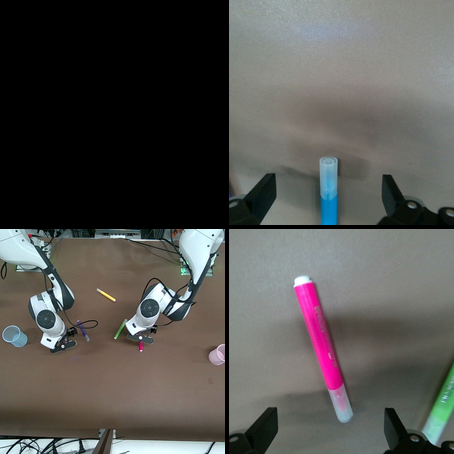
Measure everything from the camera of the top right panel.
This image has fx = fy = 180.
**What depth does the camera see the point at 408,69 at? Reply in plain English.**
140 mm from the camera.

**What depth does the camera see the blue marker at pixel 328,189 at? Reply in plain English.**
160 mm from the camera.

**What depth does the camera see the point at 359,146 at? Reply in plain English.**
158 mm from the camera.

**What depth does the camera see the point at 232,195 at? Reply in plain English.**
172 mm from the camera.

